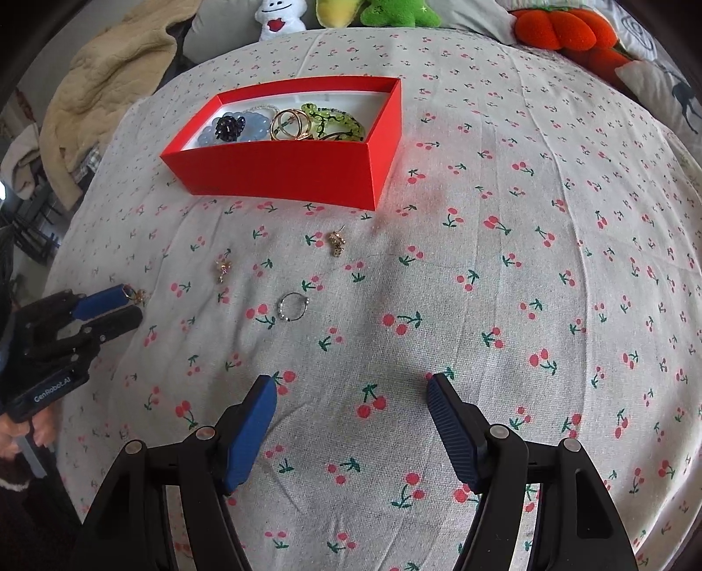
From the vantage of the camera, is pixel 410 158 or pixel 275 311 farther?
pixel 410 158

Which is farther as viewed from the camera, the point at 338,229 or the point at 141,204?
the point at 141,204

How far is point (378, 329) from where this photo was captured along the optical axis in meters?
0.133

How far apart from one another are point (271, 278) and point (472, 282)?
4.45 inches

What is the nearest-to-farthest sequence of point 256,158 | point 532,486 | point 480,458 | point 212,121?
1. point 480,458
2. point 532,486
3. point 256,158
4. point 212,121

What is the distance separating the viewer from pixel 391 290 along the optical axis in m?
0.139

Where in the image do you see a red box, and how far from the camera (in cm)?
[281,171], 15.2 cm

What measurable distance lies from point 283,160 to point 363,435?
155mm

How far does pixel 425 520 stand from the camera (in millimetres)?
87

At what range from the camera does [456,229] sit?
5.79 inches

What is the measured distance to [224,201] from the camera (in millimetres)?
188

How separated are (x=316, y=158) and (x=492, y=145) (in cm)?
14.7

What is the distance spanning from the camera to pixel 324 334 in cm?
13.7

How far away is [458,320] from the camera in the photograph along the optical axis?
126mm

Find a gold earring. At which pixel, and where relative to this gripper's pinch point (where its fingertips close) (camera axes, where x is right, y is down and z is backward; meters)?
(222, 268), offset (-0.087, -0.063, -0.033)

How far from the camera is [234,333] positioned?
5.69 inches

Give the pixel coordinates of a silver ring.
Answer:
[292, 306]

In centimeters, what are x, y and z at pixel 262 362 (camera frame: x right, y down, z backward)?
(-4.7, 2.8, -13.4)

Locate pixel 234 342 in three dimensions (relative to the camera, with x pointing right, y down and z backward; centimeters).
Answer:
(-6.7, 1.9, -14.2)

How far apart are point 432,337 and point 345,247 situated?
0.071 m

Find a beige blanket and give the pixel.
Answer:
[101,83]
